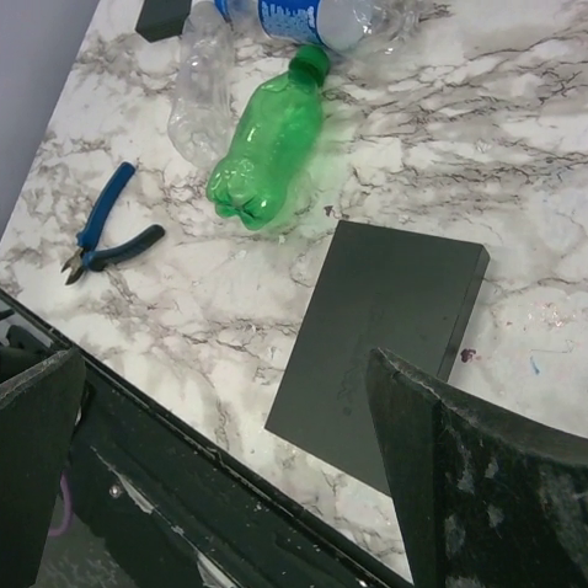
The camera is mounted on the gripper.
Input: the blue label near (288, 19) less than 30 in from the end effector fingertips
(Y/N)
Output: Y.
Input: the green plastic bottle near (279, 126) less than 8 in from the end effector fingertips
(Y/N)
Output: N.
